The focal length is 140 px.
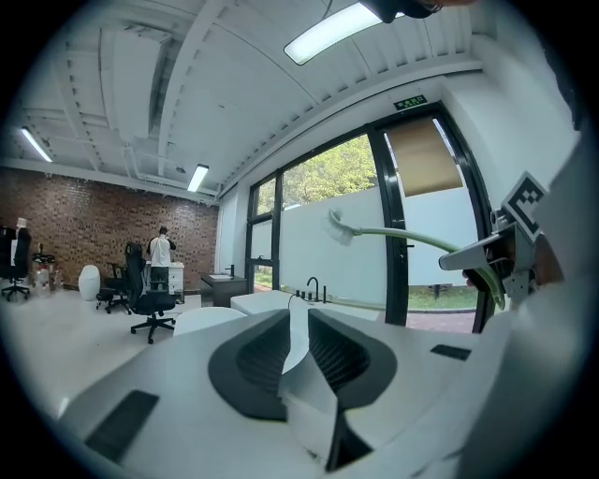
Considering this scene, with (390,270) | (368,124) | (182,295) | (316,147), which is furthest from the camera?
(182,295)

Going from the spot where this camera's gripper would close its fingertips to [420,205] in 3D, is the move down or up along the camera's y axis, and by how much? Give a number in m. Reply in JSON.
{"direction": "up", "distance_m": 0.392}

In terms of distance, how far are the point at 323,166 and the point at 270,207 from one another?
144.3 centimetres

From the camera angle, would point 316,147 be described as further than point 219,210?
No

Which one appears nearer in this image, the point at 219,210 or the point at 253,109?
the point at 253,109

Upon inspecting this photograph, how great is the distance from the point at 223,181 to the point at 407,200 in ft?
15.585

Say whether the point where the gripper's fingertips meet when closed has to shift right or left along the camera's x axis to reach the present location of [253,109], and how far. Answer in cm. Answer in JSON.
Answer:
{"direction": "left", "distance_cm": 78.7}

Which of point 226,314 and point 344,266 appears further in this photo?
point 344,266

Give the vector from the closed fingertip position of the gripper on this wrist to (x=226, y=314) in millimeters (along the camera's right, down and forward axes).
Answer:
(-819, 787, 1221)

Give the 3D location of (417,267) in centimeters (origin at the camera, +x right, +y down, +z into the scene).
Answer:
(117.1, 29.7, 118.3)

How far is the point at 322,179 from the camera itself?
216.4cm

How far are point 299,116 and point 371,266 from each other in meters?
2.512

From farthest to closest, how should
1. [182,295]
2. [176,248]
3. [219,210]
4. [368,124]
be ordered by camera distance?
[219,210], [176,248], [182,295], [368,124]

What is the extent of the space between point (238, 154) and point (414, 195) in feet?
11.346

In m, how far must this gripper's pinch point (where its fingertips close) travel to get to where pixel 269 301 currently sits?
1.892

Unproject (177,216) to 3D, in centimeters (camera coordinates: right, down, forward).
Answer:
(-392.5, -67.1, 362.8)

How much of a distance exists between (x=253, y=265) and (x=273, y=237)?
112.5 cm

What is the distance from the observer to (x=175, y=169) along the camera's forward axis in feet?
9.612

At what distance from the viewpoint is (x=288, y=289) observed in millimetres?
2365

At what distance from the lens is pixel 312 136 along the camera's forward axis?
6.516 feet

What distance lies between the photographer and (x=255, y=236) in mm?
3338

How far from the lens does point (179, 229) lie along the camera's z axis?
3.649 meters

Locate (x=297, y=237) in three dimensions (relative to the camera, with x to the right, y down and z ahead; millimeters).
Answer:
(-74, -10, 2373)

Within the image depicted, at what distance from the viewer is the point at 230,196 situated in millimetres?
3926

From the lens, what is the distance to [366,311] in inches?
52.65

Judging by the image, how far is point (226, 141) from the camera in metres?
2.406

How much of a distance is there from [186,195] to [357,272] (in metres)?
5.271
